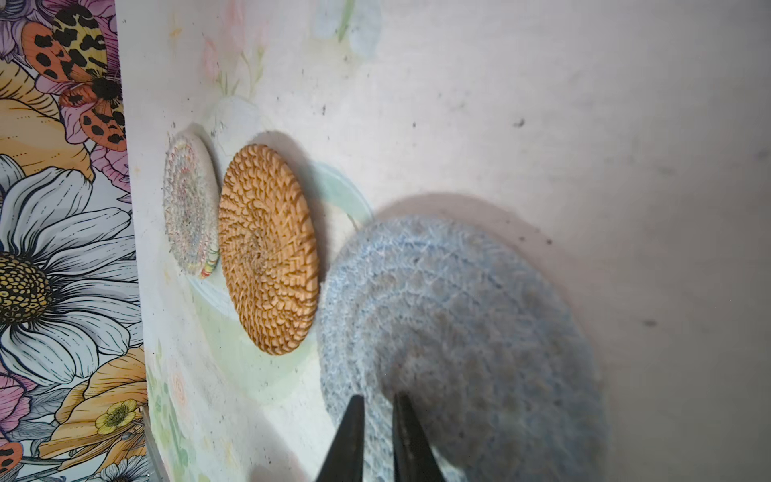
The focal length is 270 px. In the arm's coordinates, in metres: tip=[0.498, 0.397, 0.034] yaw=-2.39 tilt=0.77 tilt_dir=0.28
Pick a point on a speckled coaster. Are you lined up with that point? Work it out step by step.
Speckled coaster: pixel (443, 322)
Spot straight below the gripper: (388, 398)
Gap right in the image ≈ 0.021 m
Gap up in the image ≈ 0.033 m
Image right, in the arm's axes = (cos(yaw), sin(yaw)) = (cos(-2.39), sin(-2.39)) = (-0.731, -0.683)
Image up, in the arm's axes = (-sin(yaw), cos(yaw)) = (0.683, -0.731)
Move = gap right × image right + gap up × image up = 0.021 × (-0.731, -0.683) + 0.033 × (0.683, -0.731) = (0.007, -0.038) m
Goal = tip + move = (0.498, 0.397) + (0.007, -0.038) = (0.505, 0.359) m
Distance to move = √(0.007² + (-0.038)²) = 0.039 m
Lined up (within 0.02 m)? 0.039 ≥ 0.02, so no
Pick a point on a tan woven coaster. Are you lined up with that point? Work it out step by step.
Tan woven coaster: pixel (266, 228)
Spot straight below the gripper: (388, 398)
Gap right in the image ≈ -0.082 m
Gap up in the image ≈ 0.056 m
Image right, in the arm's axes = (cos(yaw), sin(yaw)) = (cos(-2.39), sin(-2.39)) = (-0.731, -0.683)
Image up, in the arm's axes = (-sin(yaw), cos(yaw)) = (0.683, -0.731)
Move = gap right × image right + gap up × image up = -0.082 × (-0.731, -0.683) + 0.056 × (0.683, -0.731) = (0.098, 0.015) m
Goal = tip + move = (0.498, 0.397) + (0.098, 0.015) = (0.596, 0.412) m
Distance to move = √(0.098² + 0.015²) = 0.099 m
Lined up (within 0.02 m)? 0.099 ≥ 0.02, so no
